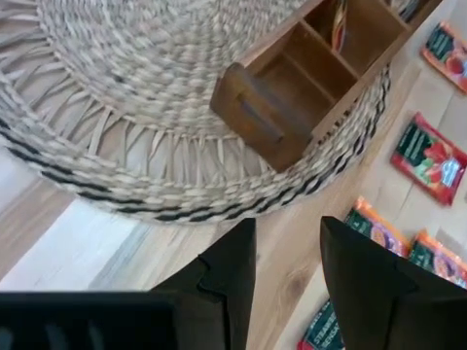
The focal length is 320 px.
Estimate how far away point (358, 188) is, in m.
0.277
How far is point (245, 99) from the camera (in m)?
0.204
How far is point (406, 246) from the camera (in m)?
0.273
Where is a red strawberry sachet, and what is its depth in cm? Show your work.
Pixel: (427, 157)
Edge pixels: (402, 136), (459, 181)
Apparent size = sqrt((459 - 402)^2 + (181 - 136)^2) = 73 px
Physical size: about 7.2 cm
Depth = focal length * physical size / apparent size = 320 * 7.2 / 73 = 31.6 cm
